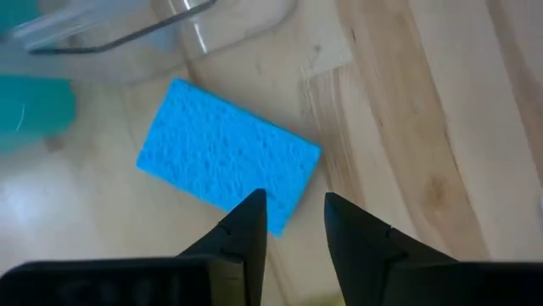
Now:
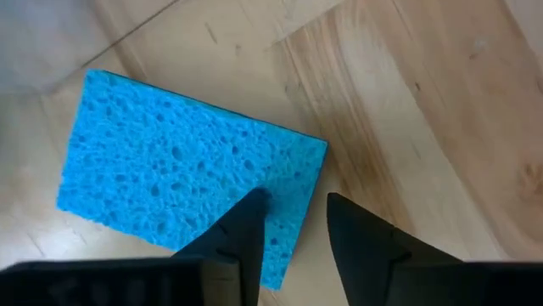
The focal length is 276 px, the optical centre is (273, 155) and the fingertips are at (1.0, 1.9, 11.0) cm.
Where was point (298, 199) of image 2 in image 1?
[299, 182]
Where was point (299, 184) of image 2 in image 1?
[302, 172]
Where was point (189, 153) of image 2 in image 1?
[234, 143]
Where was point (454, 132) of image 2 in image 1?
[398, 154]
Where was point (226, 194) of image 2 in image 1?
[254, 172]
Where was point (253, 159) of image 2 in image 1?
[275, 152]
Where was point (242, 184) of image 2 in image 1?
[265, 168]
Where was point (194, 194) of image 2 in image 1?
[233, 169]
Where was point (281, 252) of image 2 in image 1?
[284, 213]
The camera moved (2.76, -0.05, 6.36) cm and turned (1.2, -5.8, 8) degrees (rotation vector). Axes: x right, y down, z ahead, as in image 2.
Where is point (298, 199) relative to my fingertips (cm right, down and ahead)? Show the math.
Same point in image 1: (299, 182)
Lens distortion: small
With the camera's turn undone = (299, 182) rotated by (-1.2, 5.8, -8) degrees = (332, 182)
Shift in x = 332 - 298 = 34 px
Pixels from centre = 332 - 273 = 59 px
Depth = (focal length · move right - pixels from centre · move ahead) / shift = (276 · 2.76 - 59 · 6.36) / 34 = (761.76 - 375.24) / 34 = 386.52 / 34 = 11.4 cm
Right of the camera = (x - centre x) · depth / focal length = (298 - 273) · 11.4 / 276 = 1.0 cm
Down from the camera = (y - centre y) · depth / focal length = (199 - 155) · 11.4 / 276 = 1.8 cm
From the fingertips = (right, down, depth) - fingertips = (1.0, 1.8, 11.4) - (1.0, 1.9, 11.0) = (0.0, -0.1, 0.4) cm
Would closing now pinch that exact spot? yes
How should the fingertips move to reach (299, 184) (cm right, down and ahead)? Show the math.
Same point in image 1: (302, 172)
Lens distortion: small
With the camera's turn undone = (302, 172) rotated by (-1.2, 5.8, -8) degrees = (333, 172)
Shift in x = 333 - 299 = 34 px
Pixels from centre = 333 - 273 = 60 px
Depth = (focal length · move right - pixels from centre · move ahead) / shift = (276 · 2.76 - 60 · 6.36) / 34 = (761.76 - 381.6) / 34 = 380.16 / 34 = 11.2 cm
Right of the camera = (x - centre x) · depth / focal length = (299 - 273) · 11.2 / 276 = 1.1 cm
Down from the camera = (y - centre y) · depth / focal length = (184 - 155) · 11.2 / 276 = 1.2 cm
From the fingertips = (right, down, depth) - fingertips = (1.1, 1.2, 11.2) - (1.0, 1.9, 11.0) = (0.1, -0.7, 0.2) cm
Would closing now pinch that exact spot? yes
